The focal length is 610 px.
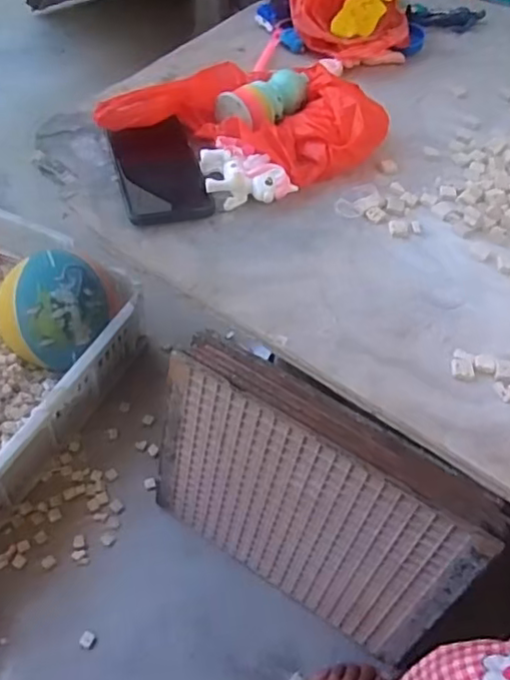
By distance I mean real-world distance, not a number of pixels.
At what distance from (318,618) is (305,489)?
236 millimetres

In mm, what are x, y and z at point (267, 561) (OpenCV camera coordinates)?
(15, 285, 829)

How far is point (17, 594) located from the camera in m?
0.834

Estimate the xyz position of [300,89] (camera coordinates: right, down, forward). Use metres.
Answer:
(0.048, -0.265, 0.631)

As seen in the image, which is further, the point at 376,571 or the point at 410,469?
the point at 376,571

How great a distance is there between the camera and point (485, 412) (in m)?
0.458

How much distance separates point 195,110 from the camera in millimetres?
614

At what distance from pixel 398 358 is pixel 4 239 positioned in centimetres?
81.4

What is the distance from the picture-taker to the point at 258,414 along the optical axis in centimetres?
64.8

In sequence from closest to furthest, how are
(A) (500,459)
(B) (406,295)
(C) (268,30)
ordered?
(A) (500,459), (B) (406,295), (C) (268,30)

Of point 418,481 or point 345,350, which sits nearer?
point 345,350

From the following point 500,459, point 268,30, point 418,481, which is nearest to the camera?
point 500,459

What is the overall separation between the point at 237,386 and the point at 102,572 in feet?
1.252

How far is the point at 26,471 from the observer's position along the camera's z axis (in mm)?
883

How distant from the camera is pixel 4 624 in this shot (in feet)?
2.677

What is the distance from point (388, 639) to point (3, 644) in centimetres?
47.6

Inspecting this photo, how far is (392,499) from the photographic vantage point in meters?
0.608

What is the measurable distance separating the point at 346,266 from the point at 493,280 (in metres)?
0.127

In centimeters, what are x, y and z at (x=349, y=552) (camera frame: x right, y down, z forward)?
(10.3, 23.2, 70.4)

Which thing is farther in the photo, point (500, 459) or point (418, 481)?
point (418, 481)

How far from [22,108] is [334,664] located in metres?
1.365

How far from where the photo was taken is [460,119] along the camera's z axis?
69.4 cm

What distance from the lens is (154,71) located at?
0.722 metres
